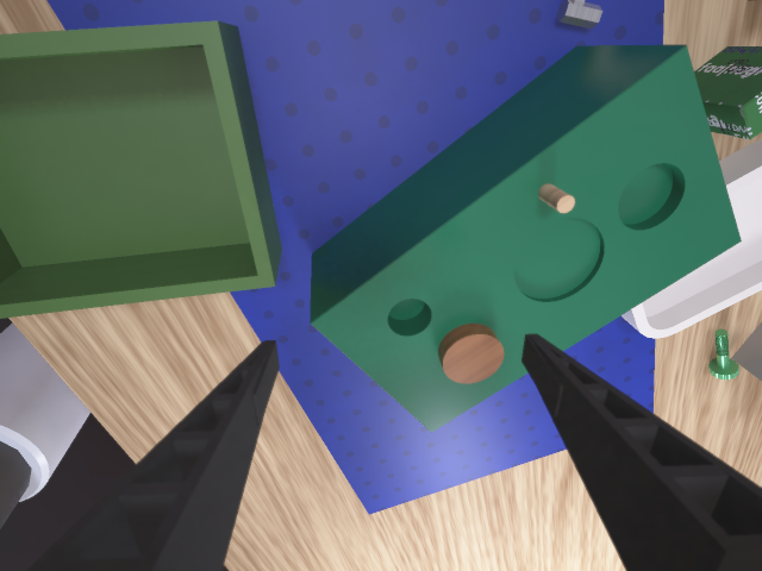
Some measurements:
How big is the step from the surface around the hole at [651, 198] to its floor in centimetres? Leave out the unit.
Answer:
0.7
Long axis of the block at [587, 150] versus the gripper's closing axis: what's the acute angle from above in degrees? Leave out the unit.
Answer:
37
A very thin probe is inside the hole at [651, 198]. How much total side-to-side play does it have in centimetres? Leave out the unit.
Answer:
3.0
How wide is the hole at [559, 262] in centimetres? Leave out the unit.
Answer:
4.2
